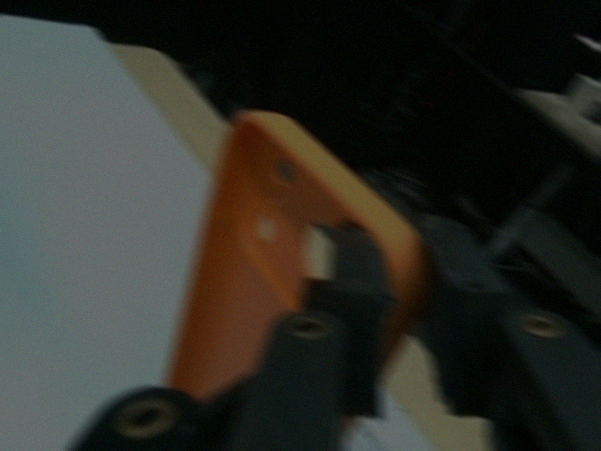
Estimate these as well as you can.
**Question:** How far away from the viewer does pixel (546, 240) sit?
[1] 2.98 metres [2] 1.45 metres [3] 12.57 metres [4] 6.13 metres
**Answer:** 2

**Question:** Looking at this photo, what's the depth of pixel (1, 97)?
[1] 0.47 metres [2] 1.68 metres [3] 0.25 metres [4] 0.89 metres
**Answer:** 1

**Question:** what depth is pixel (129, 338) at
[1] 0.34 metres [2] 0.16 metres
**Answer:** 1

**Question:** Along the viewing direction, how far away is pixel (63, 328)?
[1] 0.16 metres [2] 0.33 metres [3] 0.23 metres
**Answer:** 2

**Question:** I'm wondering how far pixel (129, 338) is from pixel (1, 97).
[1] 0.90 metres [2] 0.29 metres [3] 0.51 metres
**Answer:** 2

